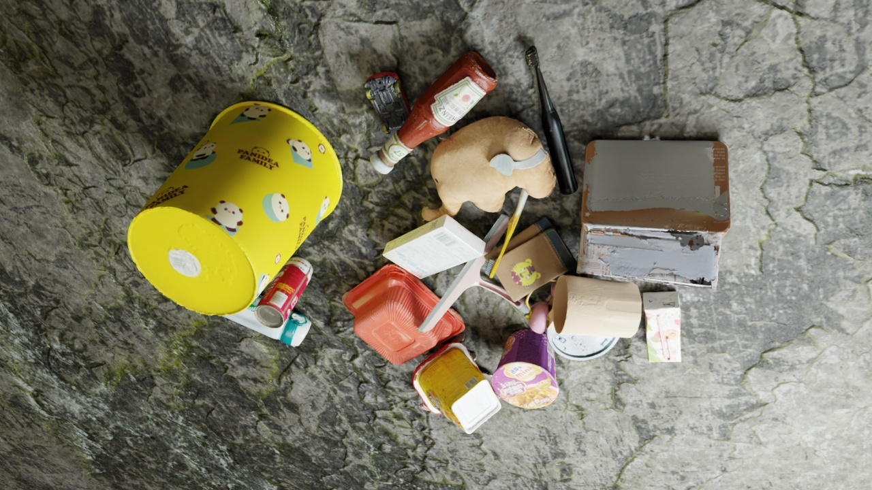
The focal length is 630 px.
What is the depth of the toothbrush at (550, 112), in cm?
83.0
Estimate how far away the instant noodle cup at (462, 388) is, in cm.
107.2
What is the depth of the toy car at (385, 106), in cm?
86.7
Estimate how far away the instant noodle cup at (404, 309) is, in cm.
109.5
